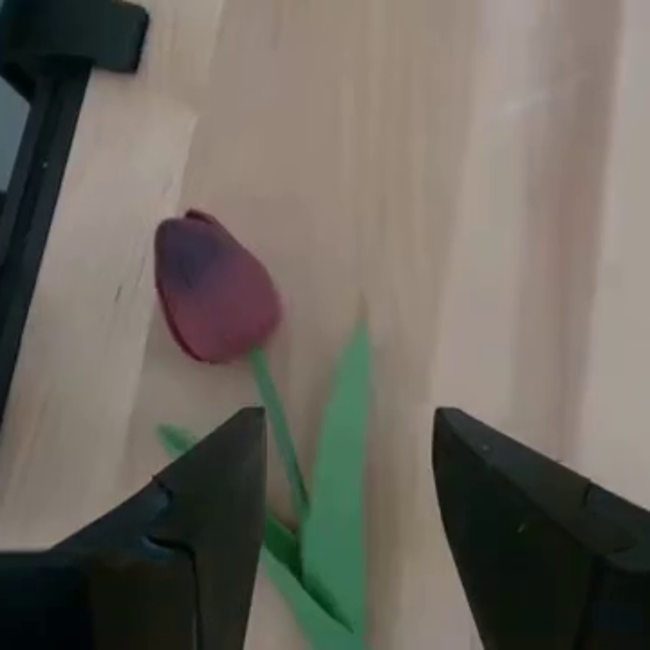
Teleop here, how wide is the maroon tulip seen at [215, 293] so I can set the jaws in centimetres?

3.1

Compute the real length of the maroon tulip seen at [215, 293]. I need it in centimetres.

4.4

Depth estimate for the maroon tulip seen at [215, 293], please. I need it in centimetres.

16.6

